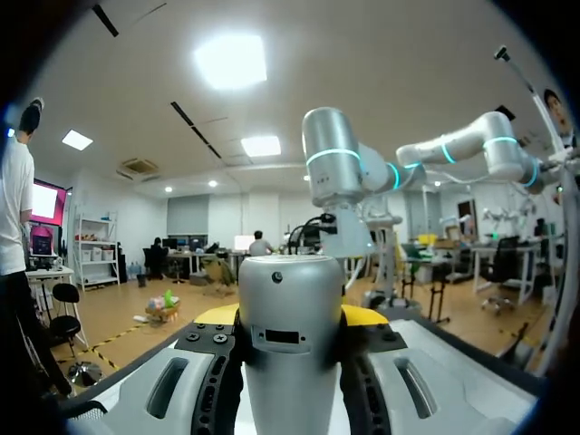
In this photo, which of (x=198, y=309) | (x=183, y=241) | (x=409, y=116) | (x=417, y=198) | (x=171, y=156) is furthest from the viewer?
(x=183, y=241)

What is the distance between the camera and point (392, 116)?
2111 mm

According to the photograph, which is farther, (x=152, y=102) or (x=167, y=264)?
(x=167, y=264)

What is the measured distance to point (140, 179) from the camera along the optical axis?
3580 mm

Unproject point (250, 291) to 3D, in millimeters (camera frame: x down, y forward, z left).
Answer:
(28, 75, 18)

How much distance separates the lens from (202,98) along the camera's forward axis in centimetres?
168.8

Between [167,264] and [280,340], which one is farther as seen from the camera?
[167,264]

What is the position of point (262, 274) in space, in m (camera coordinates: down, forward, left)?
(0.020, 0.073, 0.013)

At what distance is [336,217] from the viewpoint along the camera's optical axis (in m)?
0.288

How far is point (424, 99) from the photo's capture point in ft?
5.247

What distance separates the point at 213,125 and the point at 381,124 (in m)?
2.440

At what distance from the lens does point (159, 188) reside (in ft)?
13.579

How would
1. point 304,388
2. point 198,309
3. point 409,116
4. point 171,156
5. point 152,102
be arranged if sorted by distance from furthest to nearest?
1. point 171,156
2. point 198,309
3. point 409,116
4. point 152,102
5. point 304,388

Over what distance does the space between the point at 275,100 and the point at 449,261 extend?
264.0 centimetres

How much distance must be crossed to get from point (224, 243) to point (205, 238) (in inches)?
22.44

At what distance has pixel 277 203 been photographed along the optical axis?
4758 millimetres

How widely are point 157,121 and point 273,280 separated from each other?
2.948 metres

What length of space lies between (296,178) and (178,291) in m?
3.666

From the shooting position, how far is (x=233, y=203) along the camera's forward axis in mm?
4795

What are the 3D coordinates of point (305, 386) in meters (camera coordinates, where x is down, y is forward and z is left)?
(0.074, 0.064, -0.005)

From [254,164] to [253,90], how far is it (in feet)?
6.894

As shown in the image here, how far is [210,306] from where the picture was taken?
260.3cm

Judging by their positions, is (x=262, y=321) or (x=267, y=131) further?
(x=267, y=131)
